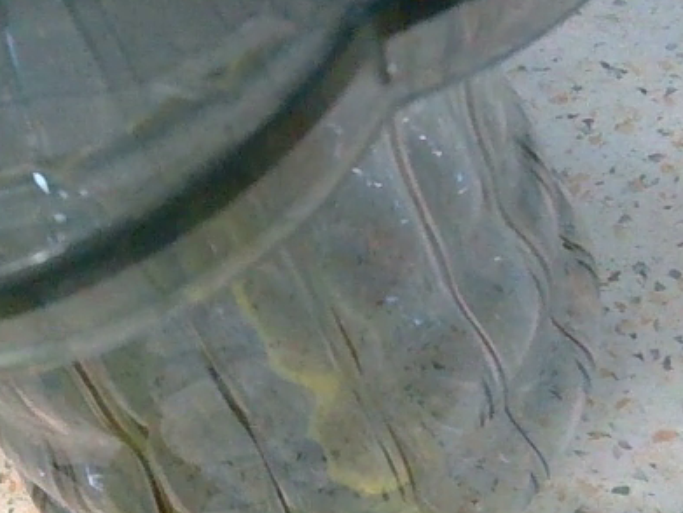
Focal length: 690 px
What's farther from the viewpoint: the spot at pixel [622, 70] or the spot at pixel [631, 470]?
spot at pixel [622, 70]
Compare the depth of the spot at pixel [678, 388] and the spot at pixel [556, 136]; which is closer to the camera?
spot at pixel [678, 388]
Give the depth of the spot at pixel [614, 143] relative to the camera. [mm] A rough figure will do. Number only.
154
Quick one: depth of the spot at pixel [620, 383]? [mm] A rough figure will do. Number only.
125
